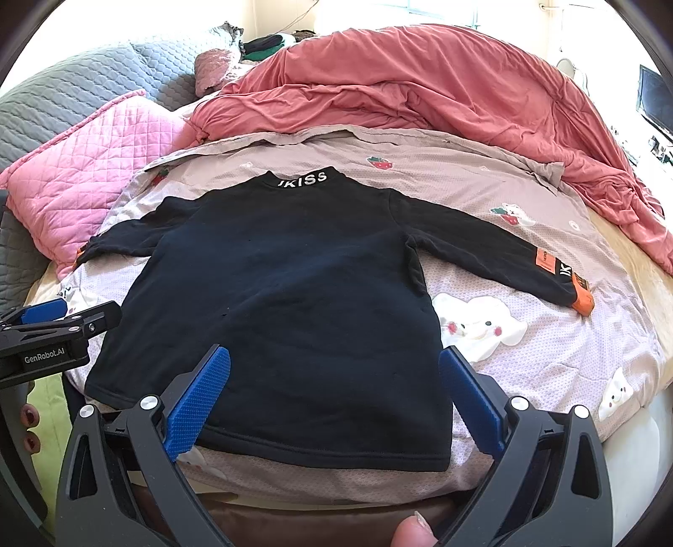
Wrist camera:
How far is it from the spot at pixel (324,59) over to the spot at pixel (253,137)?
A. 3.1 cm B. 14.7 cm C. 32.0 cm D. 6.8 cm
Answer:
C
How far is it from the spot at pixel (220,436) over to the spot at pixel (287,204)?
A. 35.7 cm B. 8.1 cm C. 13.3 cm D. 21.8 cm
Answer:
A
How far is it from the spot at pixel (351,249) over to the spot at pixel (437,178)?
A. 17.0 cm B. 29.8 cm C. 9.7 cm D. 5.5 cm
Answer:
B
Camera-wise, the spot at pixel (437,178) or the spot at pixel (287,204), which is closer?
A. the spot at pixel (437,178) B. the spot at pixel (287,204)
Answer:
B
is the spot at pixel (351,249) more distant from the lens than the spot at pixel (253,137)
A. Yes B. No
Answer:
B
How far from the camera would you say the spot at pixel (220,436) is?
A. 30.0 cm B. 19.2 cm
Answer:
B
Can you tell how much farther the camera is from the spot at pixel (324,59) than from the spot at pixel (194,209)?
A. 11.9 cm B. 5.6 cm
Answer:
A
